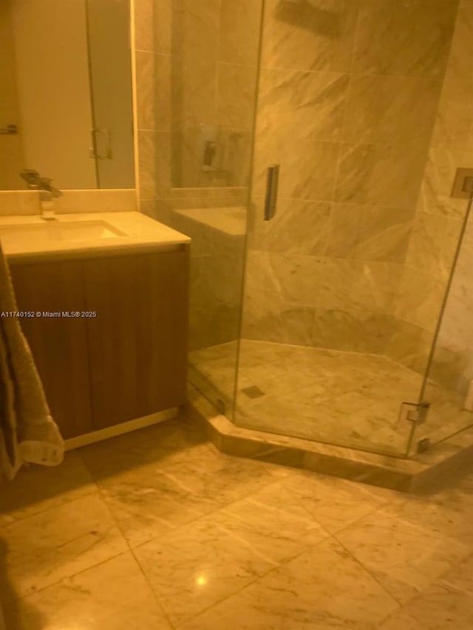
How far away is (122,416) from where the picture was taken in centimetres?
184

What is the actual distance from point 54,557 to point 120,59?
186 centimetres

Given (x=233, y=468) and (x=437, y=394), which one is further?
(x=437, y=394)

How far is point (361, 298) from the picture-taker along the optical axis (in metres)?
2.54

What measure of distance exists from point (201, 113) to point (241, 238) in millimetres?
606

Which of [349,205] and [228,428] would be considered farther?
[349,205]

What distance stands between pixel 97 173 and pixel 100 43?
505 mm

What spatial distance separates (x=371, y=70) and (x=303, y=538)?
206cm

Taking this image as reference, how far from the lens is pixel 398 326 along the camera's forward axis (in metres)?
2.52

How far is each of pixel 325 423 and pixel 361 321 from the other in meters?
0.84

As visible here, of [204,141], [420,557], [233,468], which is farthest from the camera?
[204,141]

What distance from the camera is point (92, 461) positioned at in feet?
5.83

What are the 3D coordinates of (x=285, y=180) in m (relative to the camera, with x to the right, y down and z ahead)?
(0.26, -0.70, 2.36)

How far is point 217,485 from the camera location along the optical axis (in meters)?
1.69

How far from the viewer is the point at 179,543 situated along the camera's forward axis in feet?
4.73

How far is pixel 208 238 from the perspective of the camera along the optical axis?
218cm

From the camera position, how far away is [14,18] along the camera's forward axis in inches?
64.8

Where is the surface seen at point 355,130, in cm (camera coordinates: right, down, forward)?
(59, -92, 224)

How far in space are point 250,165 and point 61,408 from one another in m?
1.38

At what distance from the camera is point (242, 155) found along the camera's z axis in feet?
6.90

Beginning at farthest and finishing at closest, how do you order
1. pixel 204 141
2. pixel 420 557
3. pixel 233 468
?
1. pixel 204 141
2. pixel 233 468
3. pixel 420 557

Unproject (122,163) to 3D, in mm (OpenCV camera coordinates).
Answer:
(-508, -674, 2004)

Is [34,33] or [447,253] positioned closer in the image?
[34,33]
